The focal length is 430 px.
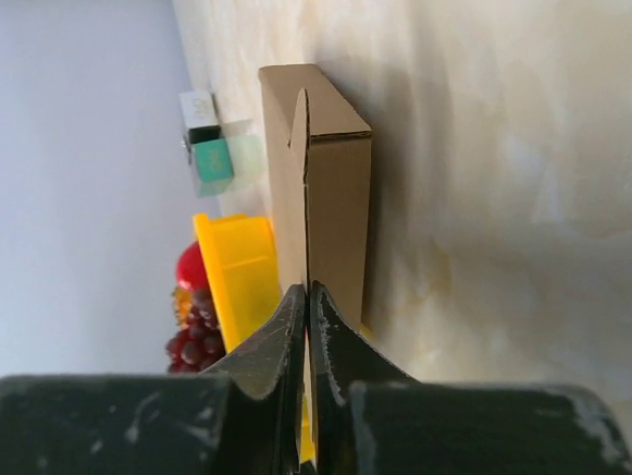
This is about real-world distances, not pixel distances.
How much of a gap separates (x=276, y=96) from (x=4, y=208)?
2.427 feet

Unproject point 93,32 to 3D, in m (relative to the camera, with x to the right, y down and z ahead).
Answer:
(-0.386, -0.356, 0.733)

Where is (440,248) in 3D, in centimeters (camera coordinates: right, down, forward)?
(4.0, 0.4, 13.7)

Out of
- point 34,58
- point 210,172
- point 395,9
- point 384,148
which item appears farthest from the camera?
point 34,58

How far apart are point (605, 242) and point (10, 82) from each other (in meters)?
0.876

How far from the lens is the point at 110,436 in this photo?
0.102ft

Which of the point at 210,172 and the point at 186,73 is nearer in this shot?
the point at 210,172

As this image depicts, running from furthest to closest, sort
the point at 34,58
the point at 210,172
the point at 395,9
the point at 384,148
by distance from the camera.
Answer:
the point at 34,58 → the point at 210,172 → the point at 384,148 → the point at 395,9

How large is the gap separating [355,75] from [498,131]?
0.078 metres

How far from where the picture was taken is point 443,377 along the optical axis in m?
0.154

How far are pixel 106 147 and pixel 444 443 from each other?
2.745 feet

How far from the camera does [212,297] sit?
1.283 ft

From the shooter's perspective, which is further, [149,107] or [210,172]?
[149,107]

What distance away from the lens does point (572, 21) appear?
0.077 m

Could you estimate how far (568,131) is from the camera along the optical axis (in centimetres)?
8.4

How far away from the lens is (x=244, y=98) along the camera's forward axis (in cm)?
36.6

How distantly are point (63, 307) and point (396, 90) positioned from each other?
31.35 inches

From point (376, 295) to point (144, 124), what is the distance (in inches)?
27.88

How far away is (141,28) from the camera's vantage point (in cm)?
75.7

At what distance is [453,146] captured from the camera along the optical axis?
11.8cm

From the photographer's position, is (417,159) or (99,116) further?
(99,116)

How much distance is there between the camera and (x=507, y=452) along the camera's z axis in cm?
3.0

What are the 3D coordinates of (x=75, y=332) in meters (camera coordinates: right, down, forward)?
(-0.431, 0.171, 0.765)
